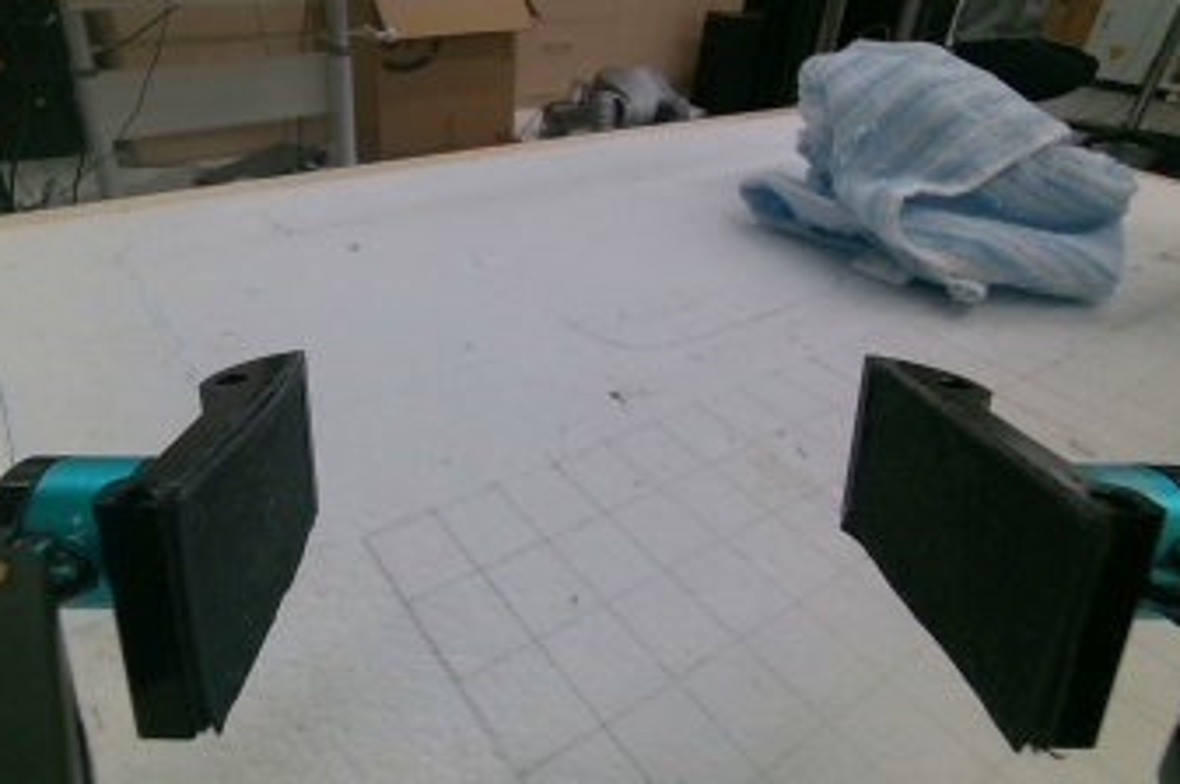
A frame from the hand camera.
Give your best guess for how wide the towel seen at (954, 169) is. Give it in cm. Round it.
10 cm
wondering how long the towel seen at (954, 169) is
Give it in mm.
154 mm
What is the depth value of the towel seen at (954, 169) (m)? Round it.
0.33 m
